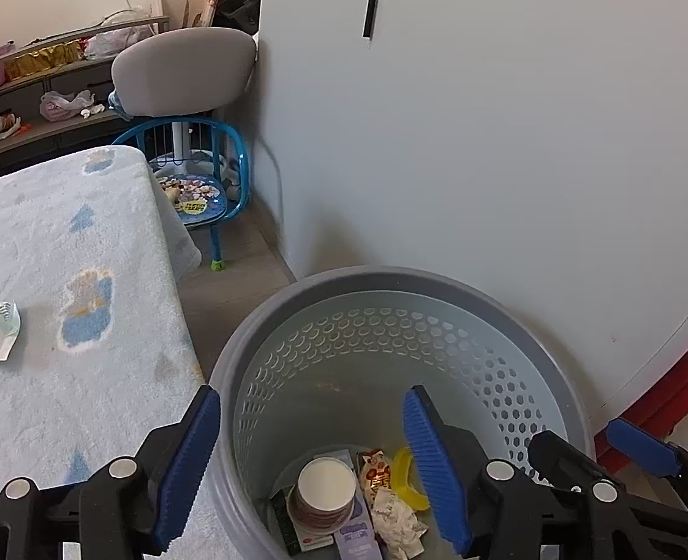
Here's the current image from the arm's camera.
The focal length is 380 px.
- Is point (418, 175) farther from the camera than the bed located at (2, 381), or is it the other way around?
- Point (418, 175).
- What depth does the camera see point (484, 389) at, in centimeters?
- 32.0 cm.
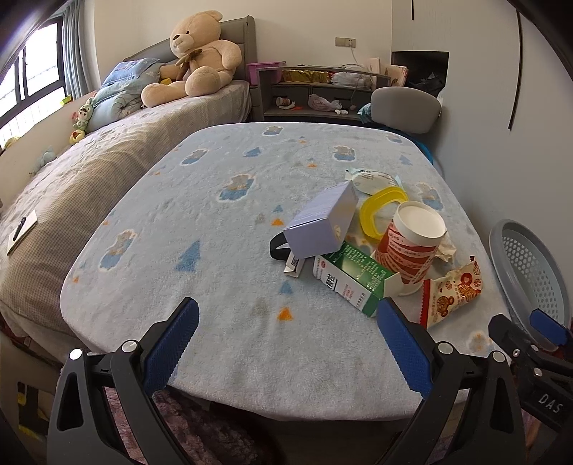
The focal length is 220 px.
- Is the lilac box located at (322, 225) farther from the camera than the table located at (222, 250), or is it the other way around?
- The table.
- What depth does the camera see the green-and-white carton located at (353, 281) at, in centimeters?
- 19.0 cm.
